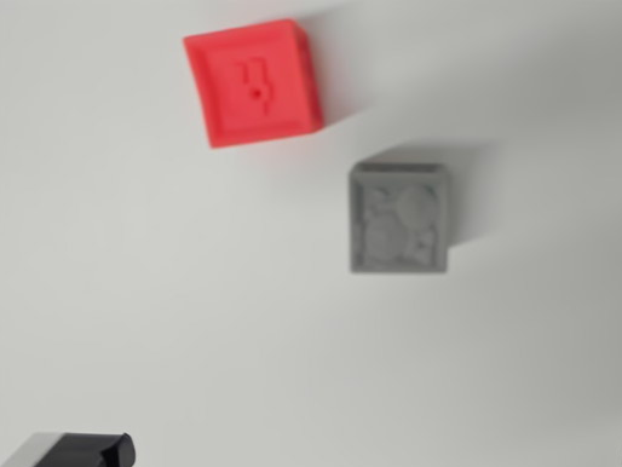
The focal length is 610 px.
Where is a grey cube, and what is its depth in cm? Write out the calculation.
Position in the image: (399, 217)
Edges: (351, 218), (448, 218)
Span in pixels = 448 − 351 = 97 px
Physical span ≈ 5.1 cm
Distance from the camera = focal length × physical span / span in pixels = 610 × 5.1 / 97 = 32.1 cm
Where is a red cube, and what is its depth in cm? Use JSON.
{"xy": [254, 78], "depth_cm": 30.9}
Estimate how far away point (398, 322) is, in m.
0.397
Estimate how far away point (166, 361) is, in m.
0.407
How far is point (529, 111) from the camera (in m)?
0.357
